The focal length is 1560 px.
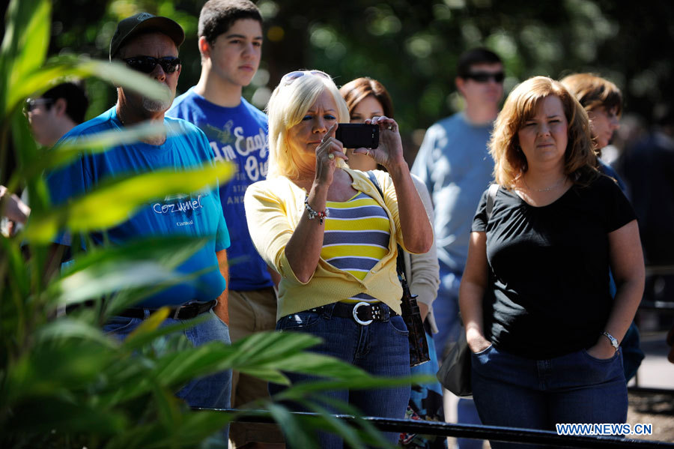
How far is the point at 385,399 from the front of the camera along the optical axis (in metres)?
5.32

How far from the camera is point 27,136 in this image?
2479 mm

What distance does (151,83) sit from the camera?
2.06 meters

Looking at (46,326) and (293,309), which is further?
(293,309)

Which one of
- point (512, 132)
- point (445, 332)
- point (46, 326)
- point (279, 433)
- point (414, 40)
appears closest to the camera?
point (46, 326)

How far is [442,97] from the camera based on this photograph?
102ft

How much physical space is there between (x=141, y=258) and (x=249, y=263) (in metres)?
5.45

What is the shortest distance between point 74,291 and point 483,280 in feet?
14.9

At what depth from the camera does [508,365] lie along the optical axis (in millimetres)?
5922

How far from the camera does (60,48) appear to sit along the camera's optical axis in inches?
492

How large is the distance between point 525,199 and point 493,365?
68 cm

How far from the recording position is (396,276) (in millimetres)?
5680

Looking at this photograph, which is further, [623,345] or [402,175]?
[623,345]

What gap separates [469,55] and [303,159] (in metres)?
4.62

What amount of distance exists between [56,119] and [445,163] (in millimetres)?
2407

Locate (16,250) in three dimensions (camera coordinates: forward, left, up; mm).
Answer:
(2434, 500, -41)

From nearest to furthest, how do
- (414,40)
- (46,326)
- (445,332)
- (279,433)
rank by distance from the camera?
(46,326), (279,433), (445,332), (414,40)

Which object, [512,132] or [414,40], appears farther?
[414,40]

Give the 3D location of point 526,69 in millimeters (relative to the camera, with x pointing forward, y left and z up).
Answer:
(34187, -4152, 3390)

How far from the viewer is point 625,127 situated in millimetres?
35906

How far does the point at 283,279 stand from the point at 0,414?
3452mm

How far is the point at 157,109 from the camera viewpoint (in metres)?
5.65

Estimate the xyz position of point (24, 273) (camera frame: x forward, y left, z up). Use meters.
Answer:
(2.50, 0.50, -0.08)
